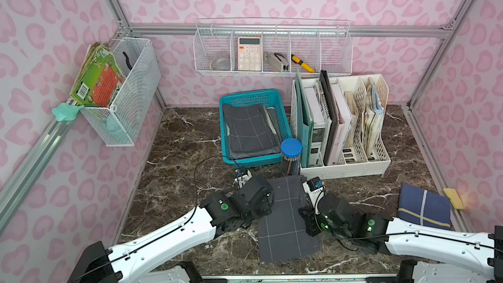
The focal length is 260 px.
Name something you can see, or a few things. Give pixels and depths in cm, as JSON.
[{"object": "beige grey folded pillowcase", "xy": [271, 113], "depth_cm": 115.6}, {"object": "pink white book", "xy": [341, 106], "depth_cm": 87.7}, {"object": "clear tape roll", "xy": [223, 64], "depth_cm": 99.8}, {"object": "teal plastic basket", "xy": [234, 98], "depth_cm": 114.0}, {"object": "white desktop file organizer", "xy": [341, 124], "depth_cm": 76.1}, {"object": "green red book", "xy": [101, 77], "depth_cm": 74.8}]
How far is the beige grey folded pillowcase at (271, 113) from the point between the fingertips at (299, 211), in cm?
48.5
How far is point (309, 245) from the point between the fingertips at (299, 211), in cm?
12.3
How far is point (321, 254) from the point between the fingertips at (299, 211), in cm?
15.8
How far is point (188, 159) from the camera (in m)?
1.052
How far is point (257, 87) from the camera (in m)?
1.201
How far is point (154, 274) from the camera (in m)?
0.565
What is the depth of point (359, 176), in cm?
98.6
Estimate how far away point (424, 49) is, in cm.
106.1
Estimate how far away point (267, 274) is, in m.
0.784
